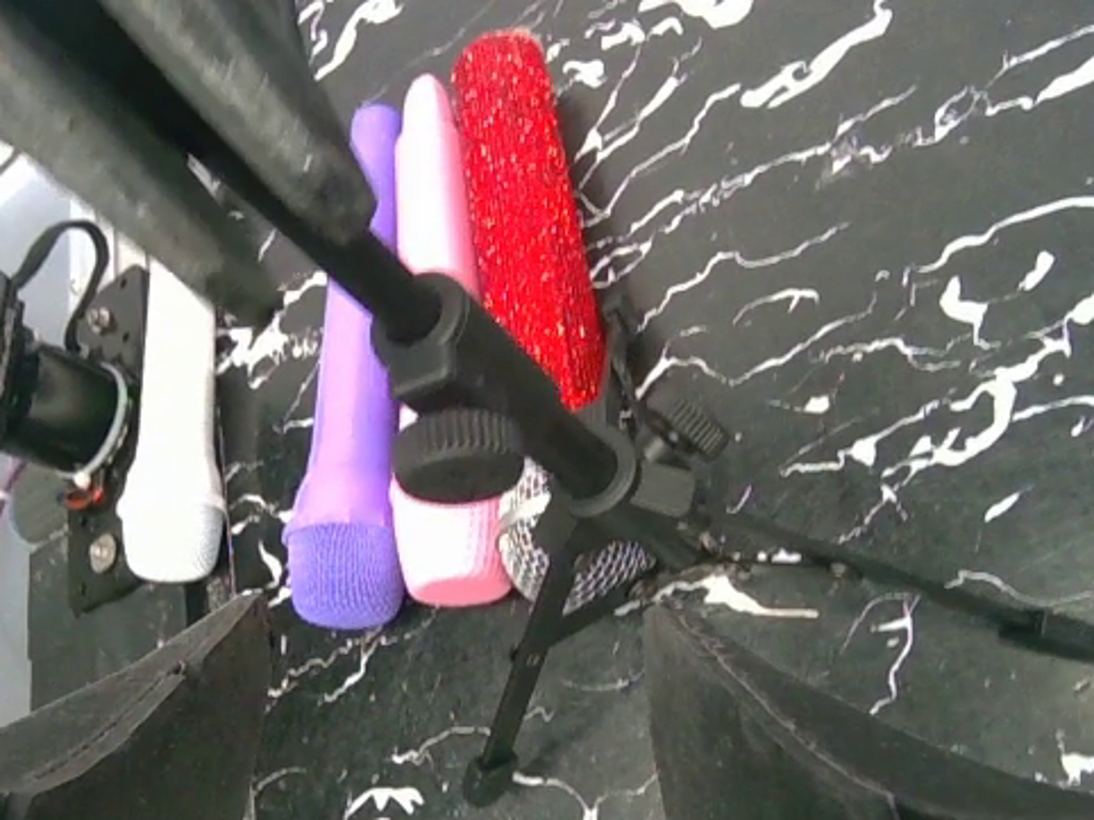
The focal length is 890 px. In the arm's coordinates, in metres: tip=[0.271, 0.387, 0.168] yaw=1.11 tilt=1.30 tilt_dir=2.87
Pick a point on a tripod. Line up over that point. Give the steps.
Tripod: at (611, 464)
Spot straight below the gripper: (736, 721)
Error right in the picture ~ 0.010 m (measured parallel to the ground, though from here the point appears left of the landing spot)
Error up in the picture ~ 0.042 m
Picture right, in the arm's axes = (cos(yaw), sin(yaw)) = (cos(1.11), sin(1.11)) = (0.445, 0.896)
Picture up, in the arm's axes = (-sin(yaw), cos(yaw)) = (-0.896, 0.445)
Move = error right * picture right + error up * picture up = 0.010 * (0.445, 0.896) + 0.042 * (-0.896, 0.445) = (-0.033, 0.028) m
Goal = tip + move = (0.271, 0.387) + (-0.033, 0.028) = (0.238, 0.415) m
Distance to move = sqrt((-0.033)**2 + 0.028**2) = 0.043 m
Lined up before the move (within 0.02 m)? 0.043 >= 0.02, so no
